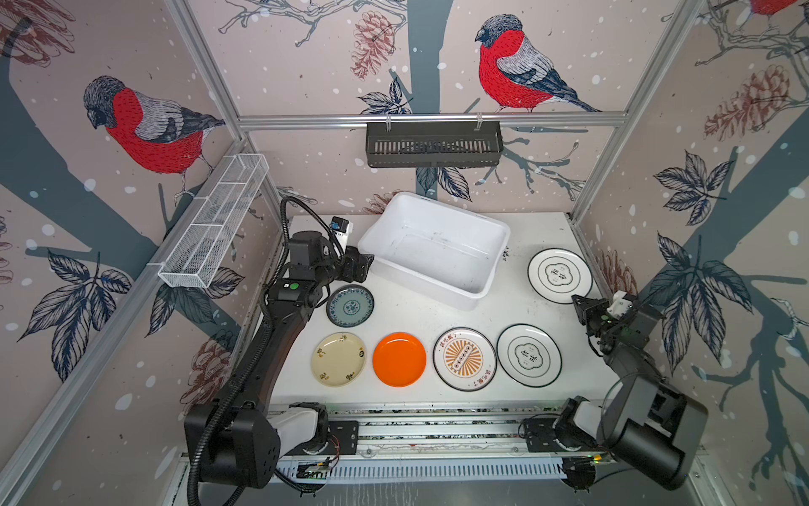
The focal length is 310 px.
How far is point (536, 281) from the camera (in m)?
0.915
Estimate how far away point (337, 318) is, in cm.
95.4
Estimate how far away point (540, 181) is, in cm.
115.5
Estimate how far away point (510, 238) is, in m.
0.974
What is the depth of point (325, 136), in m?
1.021
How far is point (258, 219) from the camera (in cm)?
111.8
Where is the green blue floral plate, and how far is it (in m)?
(349, 305), 0.985 m
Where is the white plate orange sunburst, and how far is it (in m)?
(464, 358), 0.868 m
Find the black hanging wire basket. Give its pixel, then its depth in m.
(420, 144), 1.071 m
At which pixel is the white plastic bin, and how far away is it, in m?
(446, 251), 1.128 m
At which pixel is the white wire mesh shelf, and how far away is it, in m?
(223, 198), 0.854 m
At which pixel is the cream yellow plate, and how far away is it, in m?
(339, 356), 0.876 m
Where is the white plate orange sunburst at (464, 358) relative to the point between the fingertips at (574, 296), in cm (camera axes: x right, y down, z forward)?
-31.6, 17.4, -0.8
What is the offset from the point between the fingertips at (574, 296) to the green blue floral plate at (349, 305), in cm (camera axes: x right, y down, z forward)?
-66.4, 4.9, 10.9
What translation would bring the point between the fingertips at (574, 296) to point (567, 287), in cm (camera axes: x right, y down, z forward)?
-1.0, -2.4, 1.8
